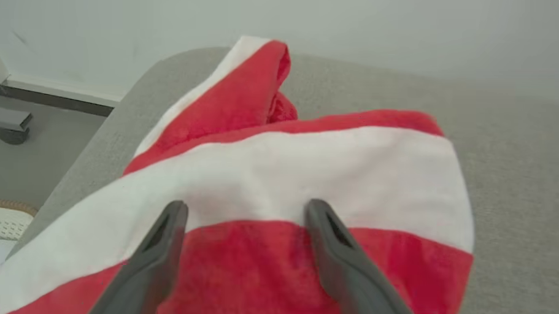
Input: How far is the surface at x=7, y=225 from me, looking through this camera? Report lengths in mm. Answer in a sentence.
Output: Its depth is about 395mm.
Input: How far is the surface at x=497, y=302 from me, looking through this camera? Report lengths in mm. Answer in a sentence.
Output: Its depth is about 142mm.
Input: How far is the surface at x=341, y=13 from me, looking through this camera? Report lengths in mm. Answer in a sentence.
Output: Its depth is about 439mm.
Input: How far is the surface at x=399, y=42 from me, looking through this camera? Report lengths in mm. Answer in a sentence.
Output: Its depth is about 453mm.
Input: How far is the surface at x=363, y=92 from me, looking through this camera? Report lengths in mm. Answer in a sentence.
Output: Its depth is about 242mm.
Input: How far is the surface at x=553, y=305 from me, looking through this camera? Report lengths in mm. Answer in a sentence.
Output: Its depth is about 143mm.
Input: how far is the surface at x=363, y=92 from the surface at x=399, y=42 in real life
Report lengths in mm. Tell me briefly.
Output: About 261mm apart.
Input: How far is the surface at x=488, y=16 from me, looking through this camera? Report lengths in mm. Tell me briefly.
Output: Roughly 406mm from the viewpoint.
